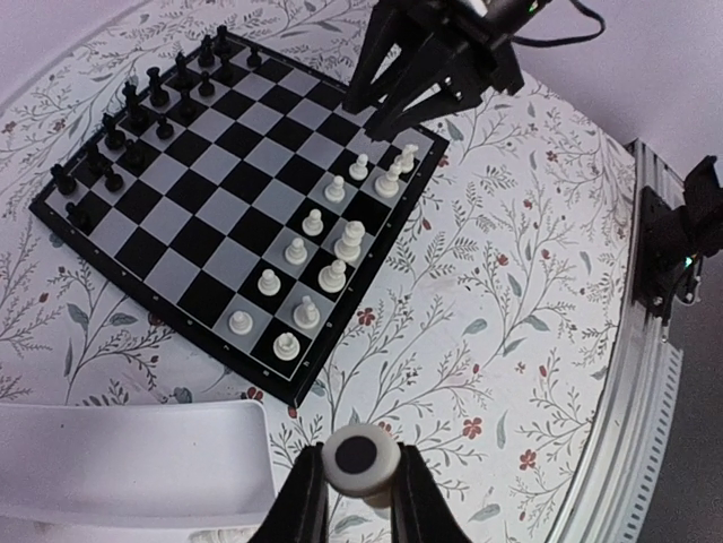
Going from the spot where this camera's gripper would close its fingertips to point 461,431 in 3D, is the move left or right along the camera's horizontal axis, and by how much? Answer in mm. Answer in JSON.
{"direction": "right", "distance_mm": 79}

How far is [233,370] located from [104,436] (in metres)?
0.112

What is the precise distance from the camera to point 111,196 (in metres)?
0.263

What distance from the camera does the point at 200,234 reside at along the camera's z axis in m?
0.269

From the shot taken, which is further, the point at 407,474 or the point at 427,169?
the point at 427,169

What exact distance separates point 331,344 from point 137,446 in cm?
15.8

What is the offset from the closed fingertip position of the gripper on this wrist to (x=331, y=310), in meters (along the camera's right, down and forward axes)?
(-0.019, -0.020, 0.176)

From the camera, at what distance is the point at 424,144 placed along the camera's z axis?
0.349 m

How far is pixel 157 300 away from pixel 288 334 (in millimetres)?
97

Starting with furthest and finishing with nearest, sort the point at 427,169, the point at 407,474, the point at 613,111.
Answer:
the point at 613,111, the point at 427,169, the point at 407,474

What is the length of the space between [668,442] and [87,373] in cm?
56.4

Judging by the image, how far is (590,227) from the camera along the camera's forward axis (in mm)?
386

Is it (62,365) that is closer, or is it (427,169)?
(62,365)

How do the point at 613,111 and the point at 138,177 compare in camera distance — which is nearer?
the point at 138,177

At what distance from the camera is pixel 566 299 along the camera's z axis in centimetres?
34.0

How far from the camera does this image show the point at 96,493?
19.5cm

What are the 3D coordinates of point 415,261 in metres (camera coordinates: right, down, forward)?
(0.047, -0.003, 0.318)

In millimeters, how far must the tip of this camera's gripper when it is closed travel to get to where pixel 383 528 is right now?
196

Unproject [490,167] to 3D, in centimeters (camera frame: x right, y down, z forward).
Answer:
(13.9, -10.3, 38.0)

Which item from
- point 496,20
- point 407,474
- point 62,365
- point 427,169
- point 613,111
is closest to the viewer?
point 407,474

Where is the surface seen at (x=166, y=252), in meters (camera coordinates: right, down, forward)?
(-0.140, -0.010, 0.259)

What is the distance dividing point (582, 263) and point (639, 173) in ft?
0.807

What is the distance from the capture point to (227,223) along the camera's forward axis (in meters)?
0.277

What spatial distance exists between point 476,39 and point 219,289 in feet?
0.752

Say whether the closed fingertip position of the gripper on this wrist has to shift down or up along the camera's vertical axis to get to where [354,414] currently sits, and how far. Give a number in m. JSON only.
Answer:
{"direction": "down", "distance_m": 0.054}

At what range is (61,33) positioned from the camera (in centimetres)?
32.2

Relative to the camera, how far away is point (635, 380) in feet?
1.059
